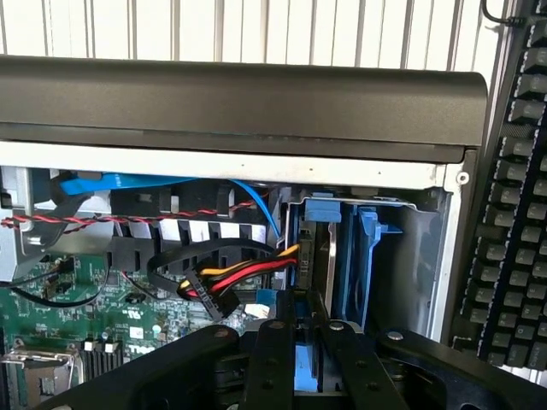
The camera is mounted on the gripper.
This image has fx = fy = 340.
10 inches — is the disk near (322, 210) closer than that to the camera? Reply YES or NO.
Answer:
YES
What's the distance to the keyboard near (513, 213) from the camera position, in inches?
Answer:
10.6
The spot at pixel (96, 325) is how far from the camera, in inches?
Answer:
13.2
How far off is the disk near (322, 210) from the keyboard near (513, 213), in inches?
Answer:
8.1
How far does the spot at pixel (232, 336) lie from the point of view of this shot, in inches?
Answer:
3.9
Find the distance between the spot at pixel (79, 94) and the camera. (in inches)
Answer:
5.6
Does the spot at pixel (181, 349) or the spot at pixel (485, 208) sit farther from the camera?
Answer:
spot at pixel (485, 208)
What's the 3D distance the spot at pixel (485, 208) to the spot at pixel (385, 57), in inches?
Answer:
6.1
